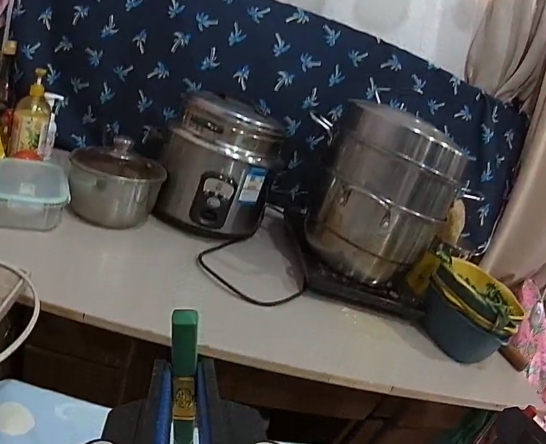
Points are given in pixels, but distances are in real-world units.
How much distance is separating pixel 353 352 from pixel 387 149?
1.157 ft

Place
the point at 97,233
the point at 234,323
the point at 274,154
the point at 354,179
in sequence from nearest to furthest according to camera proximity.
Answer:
the point at 234,323
the point at 97,233
the point at 354,179
the point at 274,154

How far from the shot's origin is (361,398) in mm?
776

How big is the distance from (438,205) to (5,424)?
0.781 m

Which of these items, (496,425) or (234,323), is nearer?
(496,425)

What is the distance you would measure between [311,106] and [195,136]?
15.16 inches

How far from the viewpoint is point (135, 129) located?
102.8 centimetres

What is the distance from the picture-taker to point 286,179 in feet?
3.695

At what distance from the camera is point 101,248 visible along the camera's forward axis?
0.652m

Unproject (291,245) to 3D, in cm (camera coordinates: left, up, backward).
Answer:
(-4.4, -5.5, -97.8)

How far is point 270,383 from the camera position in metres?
0.704

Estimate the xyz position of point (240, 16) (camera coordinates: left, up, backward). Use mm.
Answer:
(56, 498, -925)

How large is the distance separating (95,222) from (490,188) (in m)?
1.020

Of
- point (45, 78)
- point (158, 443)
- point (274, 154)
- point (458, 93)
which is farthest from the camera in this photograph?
point (458, 93)

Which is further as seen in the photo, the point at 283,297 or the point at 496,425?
the point at 283,297

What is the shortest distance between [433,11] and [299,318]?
39.61 inches

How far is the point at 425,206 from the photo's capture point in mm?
753

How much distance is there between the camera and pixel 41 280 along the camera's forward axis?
1.676ft

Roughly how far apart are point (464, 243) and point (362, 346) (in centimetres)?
54.5

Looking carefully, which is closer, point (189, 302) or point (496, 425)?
point (496, 425)

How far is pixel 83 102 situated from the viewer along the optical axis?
99.2 cm

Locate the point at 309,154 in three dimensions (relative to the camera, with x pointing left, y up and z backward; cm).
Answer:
(-10.1, 17.7, -109.5)

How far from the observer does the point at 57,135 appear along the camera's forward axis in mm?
1003
